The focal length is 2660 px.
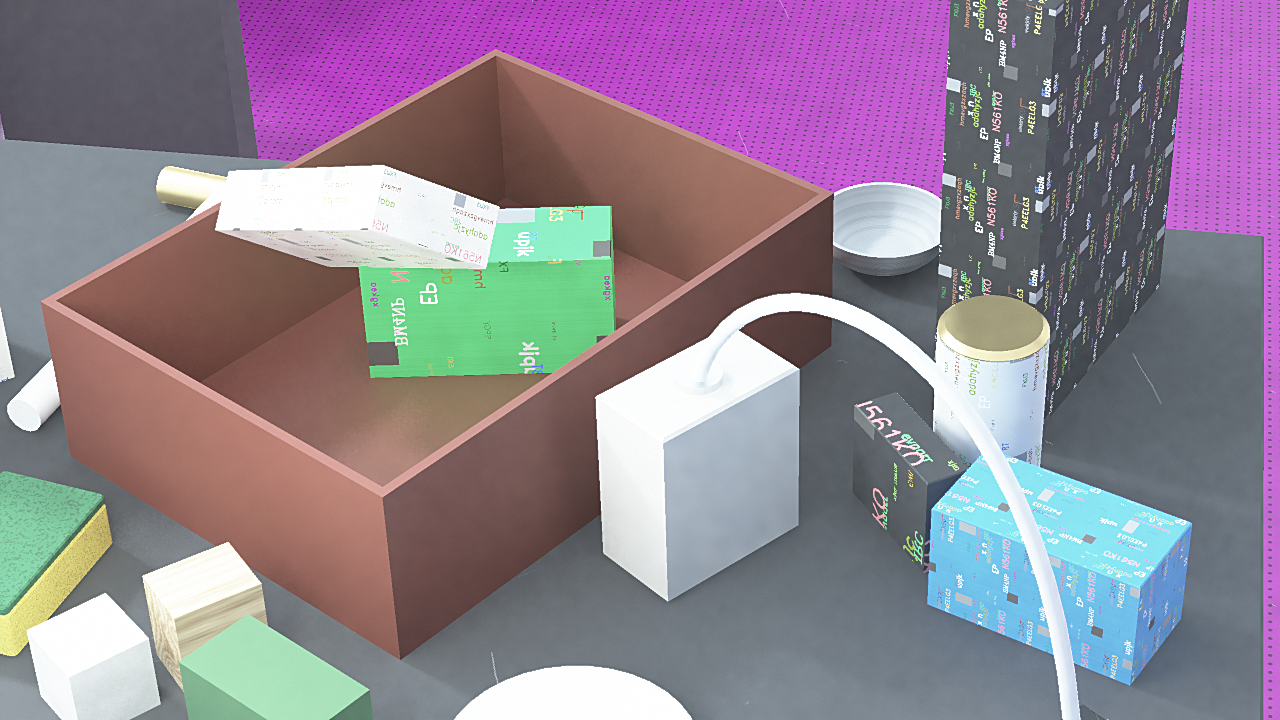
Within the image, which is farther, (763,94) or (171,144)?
(763,94)

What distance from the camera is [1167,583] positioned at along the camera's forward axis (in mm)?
1488

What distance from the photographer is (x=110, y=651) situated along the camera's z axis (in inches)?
57.67

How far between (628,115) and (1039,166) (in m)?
0.340

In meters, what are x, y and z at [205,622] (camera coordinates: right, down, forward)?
(-0.243, 0.147, 1.483)

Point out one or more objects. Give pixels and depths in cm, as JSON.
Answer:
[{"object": "sponge", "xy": [44, 550], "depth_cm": 155.5}, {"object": "can", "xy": [994, 374], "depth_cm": 155.0}]

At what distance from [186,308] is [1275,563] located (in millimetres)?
1447

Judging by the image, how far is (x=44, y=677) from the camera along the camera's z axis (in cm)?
148.9

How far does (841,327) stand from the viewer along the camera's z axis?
70.11 inches

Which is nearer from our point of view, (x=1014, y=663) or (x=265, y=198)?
(x=1014, y=663)

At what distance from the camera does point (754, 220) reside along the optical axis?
1748 millimetres

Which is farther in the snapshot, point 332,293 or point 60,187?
point 60,187

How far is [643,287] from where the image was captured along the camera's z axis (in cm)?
182.1

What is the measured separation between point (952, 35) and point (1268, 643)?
1309 millimetres

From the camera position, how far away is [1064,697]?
4.492 feet

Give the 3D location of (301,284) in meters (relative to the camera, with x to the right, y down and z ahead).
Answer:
(-0.228, -0.051, 1.786)

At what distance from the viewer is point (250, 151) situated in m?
3.210

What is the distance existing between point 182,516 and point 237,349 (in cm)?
17.2
